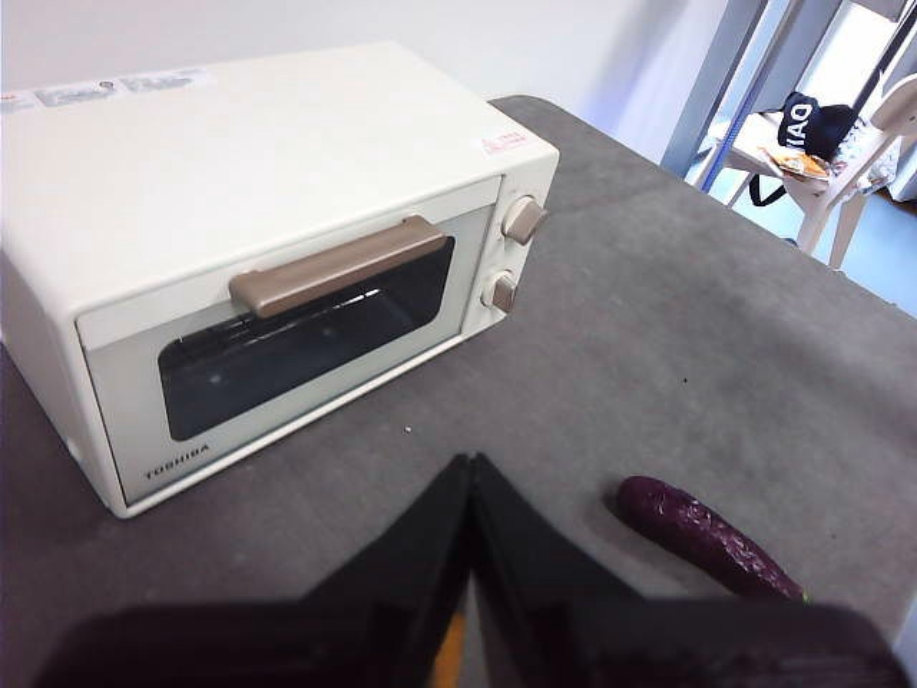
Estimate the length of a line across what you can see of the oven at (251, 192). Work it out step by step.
Real size: about 26.7 cm
Edge pixels: (186, 70), (359, 395)
Apparent size = sqrt((359 - 186)^2 + (395 - 70)^2) = 368 px
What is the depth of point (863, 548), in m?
0.546
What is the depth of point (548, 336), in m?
0.661
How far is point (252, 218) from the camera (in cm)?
36.4
